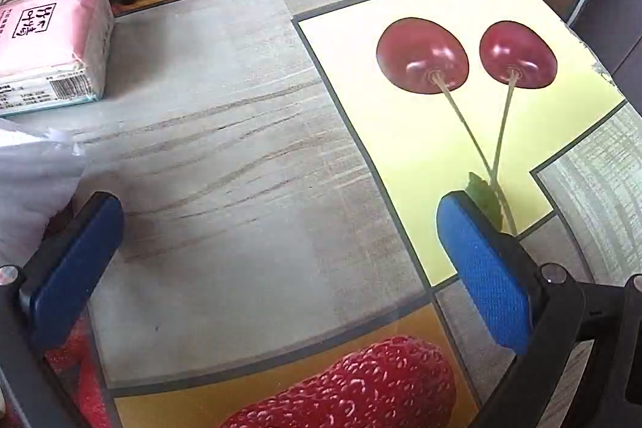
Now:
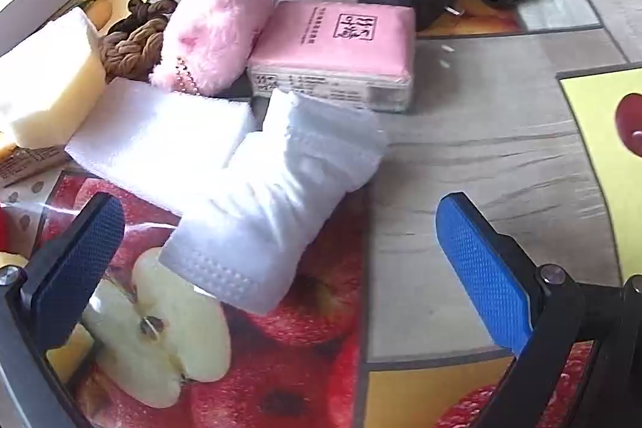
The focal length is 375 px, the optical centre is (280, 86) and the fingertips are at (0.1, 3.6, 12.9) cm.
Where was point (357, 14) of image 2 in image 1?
[38, 6]
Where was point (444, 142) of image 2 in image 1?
[142, 127]
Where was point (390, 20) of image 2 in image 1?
[69, 3]
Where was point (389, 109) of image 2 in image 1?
[82, 100]
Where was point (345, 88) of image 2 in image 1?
[31, 90]
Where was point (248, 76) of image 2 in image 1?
out of view
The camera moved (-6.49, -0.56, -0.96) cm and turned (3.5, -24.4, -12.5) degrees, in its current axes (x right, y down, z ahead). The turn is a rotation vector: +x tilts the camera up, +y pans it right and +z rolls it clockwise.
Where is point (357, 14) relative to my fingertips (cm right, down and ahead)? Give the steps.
In image 1: (38, 6)
Lens distortion: too large to triangulate
Estimated depth ≈ 17.4 cm
Right of the camera = (x - centre x) · depth / focal length = (357 - 280) · 17.4 / 375 = 3.6 cm
Down from the camera = (y - centre y) · depth / focal length = (14 - 86) · 17.4 / 375 = -3.3 cm
From the fingertips = (right, down, depth) - fingertips = (3.6, -3.3, 17.4) - (0.1, 3.6, 12.9) = (3.5, -6.9, 4.5) cm
Is that point where the fingertips would close? no
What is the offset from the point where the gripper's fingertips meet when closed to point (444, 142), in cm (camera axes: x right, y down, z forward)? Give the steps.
In image 1: (142, 127)
Lens distortion: too large to triangulate
Estimated depth ≈ 15.0 cm
Right of the camera ≈ 7.1 cm
Down from the camera ≈ 2.4 cm
From the fingertips = (right, down, depth) - fingertips = (7.1, 2.4, 15.0) - (0.1, 3.6, 12.9) = (7.0, -1.2, 2.1) cm
Is that point where the fingertips would close? no
